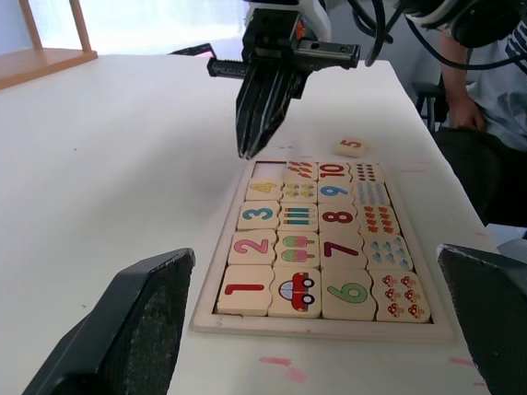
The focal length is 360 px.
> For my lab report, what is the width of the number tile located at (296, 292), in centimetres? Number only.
2.7
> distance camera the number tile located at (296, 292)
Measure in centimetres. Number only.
19.9
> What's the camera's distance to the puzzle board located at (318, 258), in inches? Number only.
8.7
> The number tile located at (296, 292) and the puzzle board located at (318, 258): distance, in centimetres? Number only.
3.2
